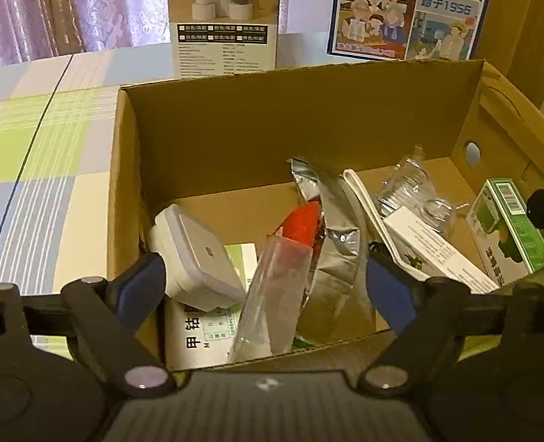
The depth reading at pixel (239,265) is thirty-one centimetres.
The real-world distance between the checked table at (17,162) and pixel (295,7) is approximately one hundred eleven centimetres.
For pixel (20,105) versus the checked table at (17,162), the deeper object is pixel (20,105).
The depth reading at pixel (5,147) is forty-one centimetres.
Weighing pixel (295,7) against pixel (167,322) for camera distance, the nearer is pixel (167,322).
